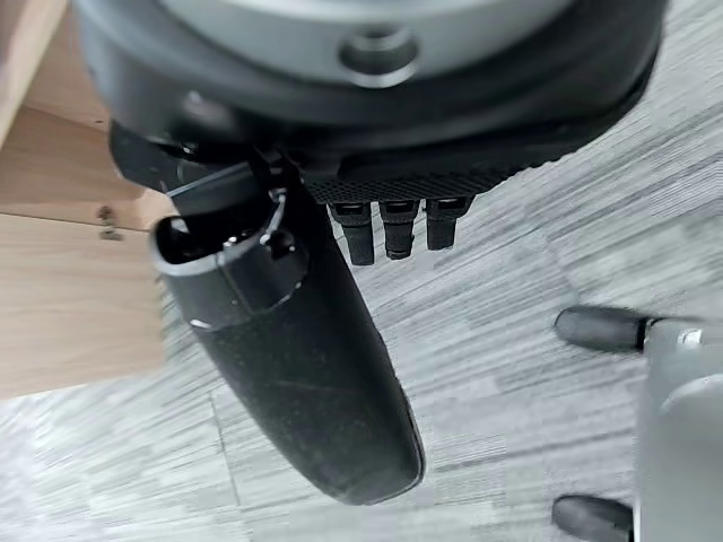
**If you measured straight from the spot at pixel (203, 67) to the spot at pixel (460, 302) with a ruler, what would you get? Use a full sentence.**
The estimated distance from the spot at pixel (460, 302) to the spot at pixel (203, 67) is 58.9 cm.

**Find the depth of the spot at pixel (578, 417). Use a full sentence.**
The picture puts the spot at pixel (578, 417) at a depth of 51.2 cm.

**What depth would a depth sensor at the camera report for the spot at pixel (351, 500)? Use a full sentence.**
The distance from the camera to the spot at pixel (351, 500) is 8.2 cm.

**Please tell me the depth of the spot at pixel (37, 162) as seen from the camera. Use a full sentence.**
The z-distance from the camera to the spot at pixel (37, 162) is 82.2 cm.

**Which has the lower depth value, the spot at pixel (460, 302) or the spot at pixel (158, 290)? Use a full sentence.**
Out of the spot at pixel (460, 302) and the spot at pixel (158, 290), closest to the camera is the spot at pixel (460, 302).

**What's farther from the viewpoint: the spot at pixel (203, 67) or the spot at pixel (450, 360)? Use a full sentence.**
Between the spot at pixel (203, 67) and the spot at pixel (450, 360), the one lying at greater depth is the spot at pixel (450, 360).

